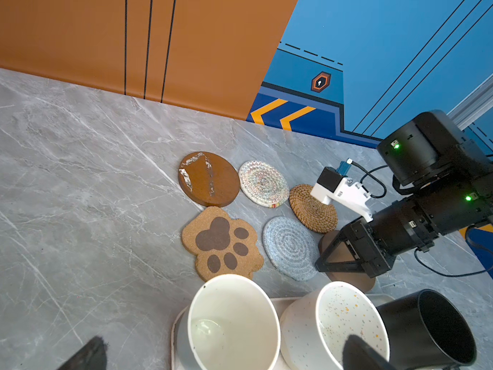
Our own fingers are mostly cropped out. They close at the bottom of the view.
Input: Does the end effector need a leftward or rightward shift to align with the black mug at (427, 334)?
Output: right
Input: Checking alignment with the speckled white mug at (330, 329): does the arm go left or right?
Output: right
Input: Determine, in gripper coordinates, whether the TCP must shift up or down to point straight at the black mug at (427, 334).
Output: down
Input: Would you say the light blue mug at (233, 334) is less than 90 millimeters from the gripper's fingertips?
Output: no
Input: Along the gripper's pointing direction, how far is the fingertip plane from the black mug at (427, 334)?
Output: around 126 millimeters
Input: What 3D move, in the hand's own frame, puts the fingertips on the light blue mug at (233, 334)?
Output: 10 millimeters to the right; 154 millimeters down; 128 millimeters forward
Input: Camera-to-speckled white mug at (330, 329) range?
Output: around 329 millimeters
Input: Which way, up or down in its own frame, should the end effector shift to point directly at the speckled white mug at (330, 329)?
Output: down
